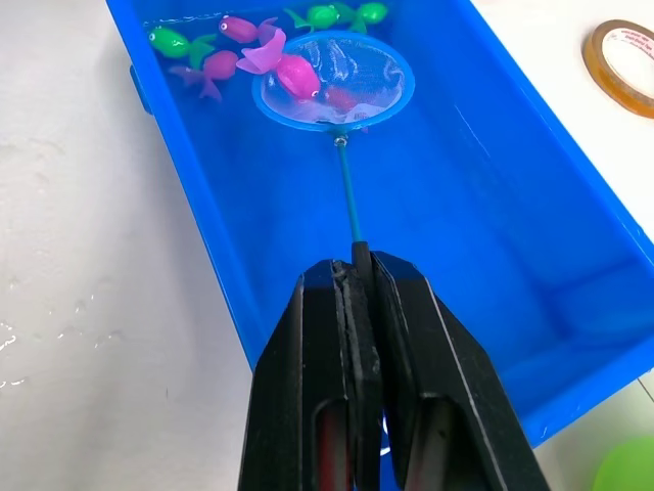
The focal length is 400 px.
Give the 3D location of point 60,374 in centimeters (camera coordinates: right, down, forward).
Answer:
(-12.7, 6.4, 19.1)

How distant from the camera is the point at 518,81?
21.1 centimetres

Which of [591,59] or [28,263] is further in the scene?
[591,59]

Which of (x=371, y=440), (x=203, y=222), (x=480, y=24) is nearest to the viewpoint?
(x=371, y=440)

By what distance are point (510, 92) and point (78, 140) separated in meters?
0.248

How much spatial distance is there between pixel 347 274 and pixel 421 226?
16.9 cm

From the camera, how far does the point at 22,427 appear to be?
0.180m

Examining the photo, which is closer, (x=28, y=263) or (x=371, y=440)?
(x=371, y=440)

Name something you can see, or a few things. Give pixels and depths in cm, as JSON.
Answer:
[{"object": "pink fish", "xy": [297, 75], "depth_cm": 19.1}]

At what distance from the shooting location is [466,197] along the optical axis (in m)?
0.254

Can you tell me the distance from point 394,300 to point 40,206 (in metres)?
0.225

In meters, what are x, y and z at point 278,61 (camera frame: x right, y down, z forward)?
(-0.023, -0.085, 0.192)

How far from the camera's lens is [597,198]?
0.629ft

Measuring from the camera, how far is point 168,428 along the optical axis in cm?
19.1

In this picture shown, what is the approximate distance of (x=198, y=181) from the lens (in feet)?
0.542

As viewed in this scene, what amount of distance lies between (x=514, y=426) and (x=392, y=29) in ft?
0.899

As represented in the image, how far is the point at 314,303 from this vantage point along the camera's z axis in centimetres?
7.0

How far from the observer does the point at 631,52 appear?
1.286ft
